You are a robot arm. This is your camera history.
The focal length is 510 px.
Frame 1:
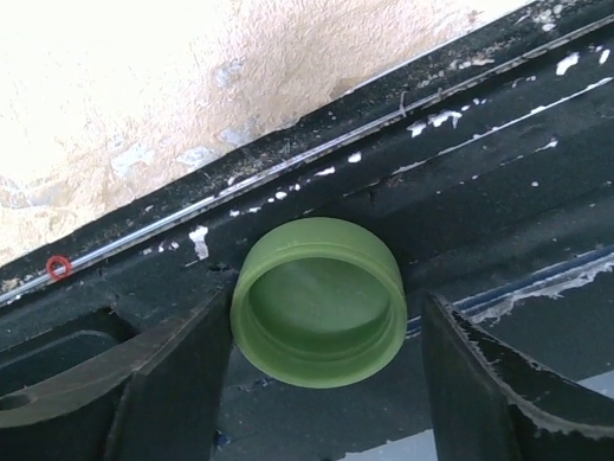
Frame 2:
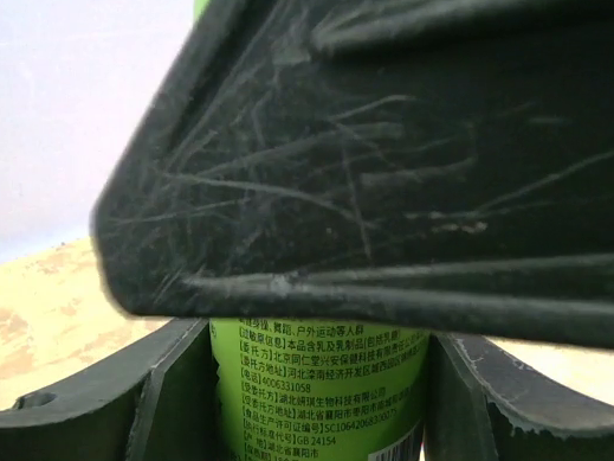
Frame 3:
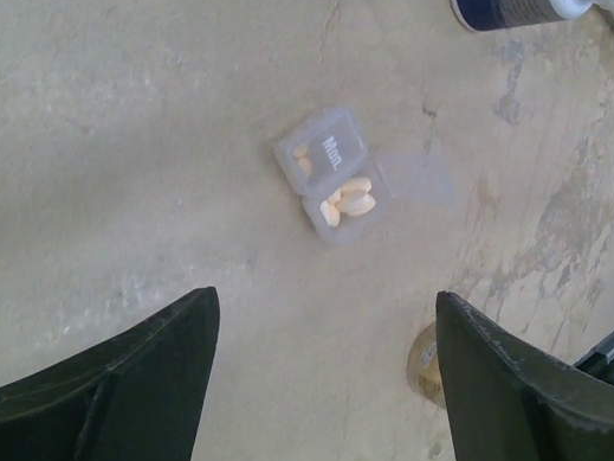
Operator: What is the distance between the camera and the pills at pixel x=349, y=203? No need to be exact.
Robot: Roughly 0.25 m.
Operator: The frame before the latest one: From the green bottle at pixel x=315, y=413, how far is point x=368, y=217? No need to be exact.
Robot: Roughly 0.06 m.
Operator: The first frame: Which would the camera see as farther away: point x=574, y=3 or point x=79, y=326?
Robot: Point x=79, y=326.
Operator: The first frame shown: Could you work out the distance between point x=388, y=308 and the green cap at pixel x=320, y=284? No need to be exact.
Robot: Roughly 0.02 m.
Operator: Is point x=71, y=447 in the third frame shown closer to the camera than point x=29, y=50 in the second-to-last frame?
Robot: Yes.
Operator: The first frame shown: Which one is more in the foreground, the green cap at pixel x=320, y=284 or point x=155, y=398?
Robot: Point x=155, y=398.
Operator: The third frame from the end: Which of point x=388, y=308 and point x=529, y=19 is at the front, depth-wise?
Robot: Point x=529, y=19.
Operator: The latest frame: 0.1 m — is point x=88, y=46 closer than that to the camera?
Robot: No.
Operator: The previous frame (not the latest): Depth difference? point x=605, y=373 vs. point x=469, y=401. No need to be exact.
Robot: Roughly 0.44 m.
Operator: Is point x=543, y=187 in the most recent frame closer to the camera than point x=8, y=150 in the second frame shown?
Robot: Yes.
